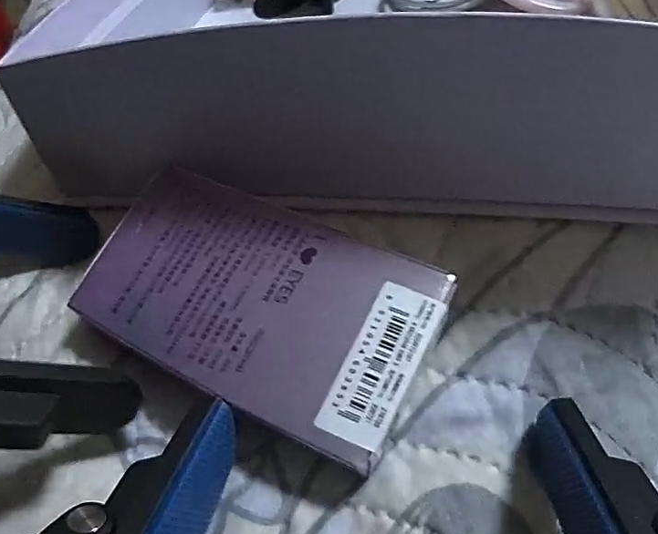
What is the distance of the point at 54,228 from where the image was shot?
15.8cm

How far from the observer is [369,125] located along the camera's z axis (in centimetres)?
13.3

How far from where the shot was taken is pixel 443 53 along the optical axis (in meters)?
0.113

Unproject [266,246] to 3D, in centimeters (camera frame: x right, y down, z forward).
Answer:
(-1.5, -0.5, 13.8)

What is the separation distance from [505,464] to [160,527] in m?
0.074

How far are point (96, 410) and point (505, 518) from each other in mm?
93

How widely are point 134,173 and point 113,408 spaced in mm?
76

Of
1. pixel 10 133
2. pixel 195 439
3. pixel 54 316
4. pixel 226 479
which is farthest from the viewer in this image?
pixel 10 133

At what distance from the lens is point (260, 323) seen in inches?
5.05

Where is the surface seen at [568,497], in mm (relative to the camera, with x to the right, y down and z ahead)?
(43, 43, 91)

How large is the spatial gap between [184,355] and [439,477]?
0.064 metres

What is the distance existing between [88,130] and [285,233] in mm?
71

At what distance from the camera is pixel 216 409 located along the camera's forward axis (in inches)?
4.41

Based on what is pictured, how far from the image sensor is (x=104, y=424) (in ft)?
0.394

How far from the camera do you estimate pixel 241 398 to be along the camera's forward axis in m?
0.120

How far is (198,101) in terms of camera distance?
0.451ft

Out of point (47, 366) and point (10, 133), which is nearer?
point (47, 366)

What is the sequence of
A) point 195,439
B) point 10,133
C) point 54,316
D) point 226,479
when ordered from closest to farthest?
point 195,439 → point 226,479 → point 54,316 → point 10,133

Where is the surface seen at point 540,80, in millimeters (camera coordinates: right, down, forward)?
(46, -41, 112)

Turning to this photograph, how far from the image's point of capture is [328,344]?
123 mm

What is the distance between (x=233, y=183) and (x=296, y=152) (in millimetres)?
24

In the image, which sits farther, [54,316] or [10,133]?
[10,133]
